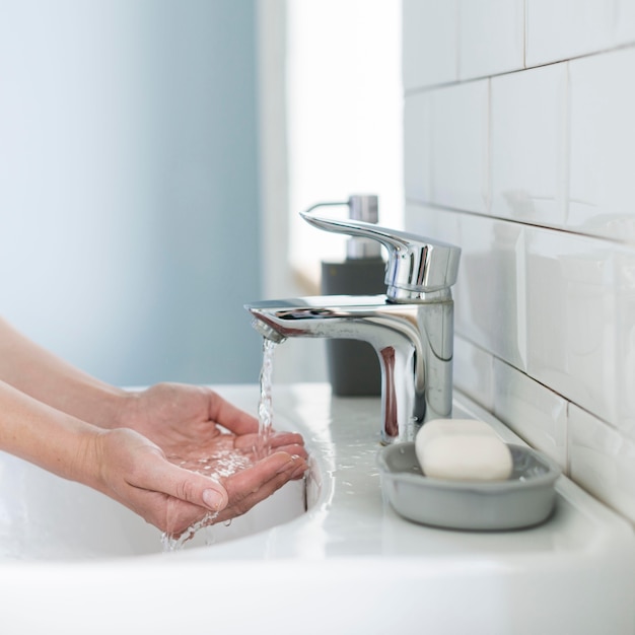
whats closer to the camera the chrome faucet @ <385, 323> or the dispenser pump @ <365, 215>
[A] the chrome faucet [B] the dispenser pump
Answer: A
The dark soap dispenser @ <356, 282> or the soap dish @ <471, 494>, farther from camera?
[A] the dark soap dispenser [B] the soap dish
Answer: A
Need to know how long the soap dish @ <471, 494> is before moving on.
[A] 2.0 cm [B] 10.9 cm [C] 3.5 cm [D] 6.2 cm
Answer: B
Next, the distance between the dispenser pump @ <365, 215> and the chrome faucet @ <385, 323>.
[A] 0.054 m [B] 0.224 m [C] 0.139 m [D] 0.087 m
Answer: B
